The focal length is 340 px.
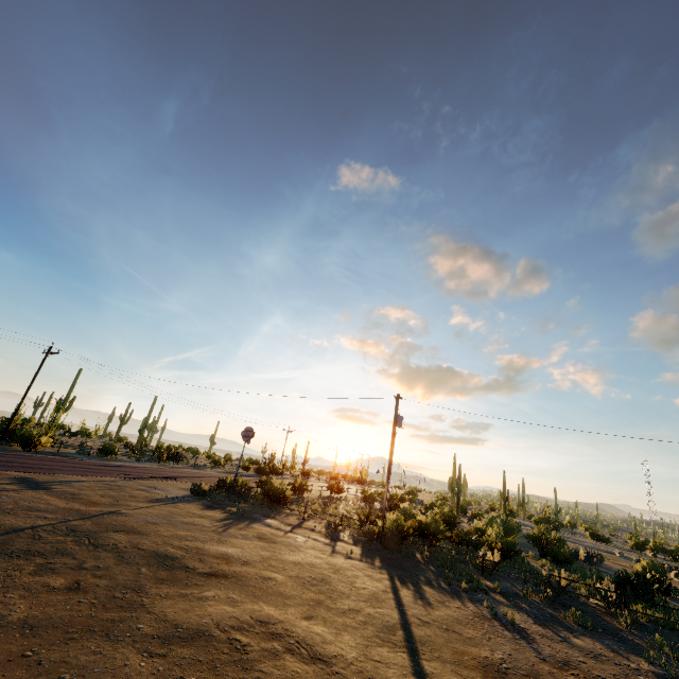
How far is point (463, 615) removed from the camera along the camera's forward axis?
392 inches

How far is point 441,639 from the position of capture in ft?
26.7

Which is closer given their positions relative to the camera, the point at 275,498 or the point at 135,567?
the point at 135,567

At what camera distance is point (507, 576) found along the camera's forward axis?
16375 millimetres

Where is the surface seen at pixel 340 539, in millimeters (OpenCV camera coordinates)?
(27, 10005, 16984)

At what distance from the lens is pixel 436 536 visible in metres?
20.3

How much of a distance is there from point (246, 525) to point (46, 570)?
890 centimetres

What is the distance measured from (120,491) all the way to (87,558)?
1024 centimetres

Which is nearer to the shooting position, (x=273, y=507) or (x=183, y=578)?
(x=183, y=578)

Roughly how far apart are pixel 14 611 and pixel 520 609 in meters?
13.9

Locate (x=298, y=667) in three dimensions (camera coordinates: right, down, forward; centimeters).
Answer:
(-70, 564, 583)

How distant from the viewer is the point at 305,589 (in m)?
9.48

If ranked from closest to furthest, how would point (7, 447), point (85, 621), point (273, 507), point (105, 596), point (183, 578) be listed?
point (85, 621) < point (105, 596) < point (183, 578) < point (273, 507) < point (7, 447)

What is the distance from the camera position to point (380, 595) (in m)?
10.2

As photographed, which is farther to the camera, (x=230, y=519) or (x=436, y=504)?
(x=436, y=504)

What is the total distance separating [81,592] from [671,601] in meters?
27.6

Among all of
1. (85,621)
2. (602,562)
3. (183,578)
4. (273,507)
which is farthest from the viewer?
(602,562)

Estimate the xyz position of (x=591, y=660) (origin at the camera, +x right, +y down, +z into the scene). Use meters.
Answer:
(6.44, 8.20, 8.67)

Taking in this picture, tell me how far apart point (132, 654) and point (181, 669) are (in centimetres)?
87

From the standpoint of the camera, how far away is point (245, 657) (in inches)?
230

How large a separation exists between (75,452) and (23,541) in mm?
26611

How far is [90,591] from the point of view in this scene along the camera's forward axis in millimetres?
7031

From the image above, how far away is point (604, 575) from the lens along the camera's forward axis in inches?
888
